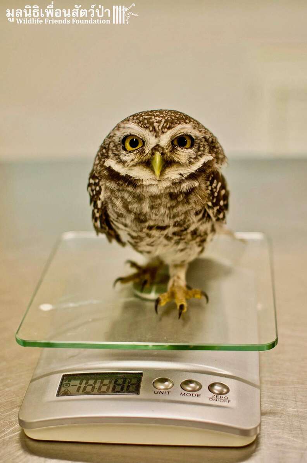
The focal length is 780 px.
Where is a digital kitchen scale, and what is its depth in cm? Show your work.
Position in the image: (148, 348)
Edge pixels: (38, 361), (276, 332)
Span in the image = √((276 - 38)² + (361 - 332)²) = 240 px
Physical span ≈ 14.8 cm
Distance = focal length × physical span / span in the image = 780 × 14.8 / 240 = 48.1 cm
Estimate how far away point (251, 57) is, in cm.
59.2
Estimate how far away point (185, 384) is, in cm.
45.5
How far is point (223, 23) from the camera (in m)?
0.548
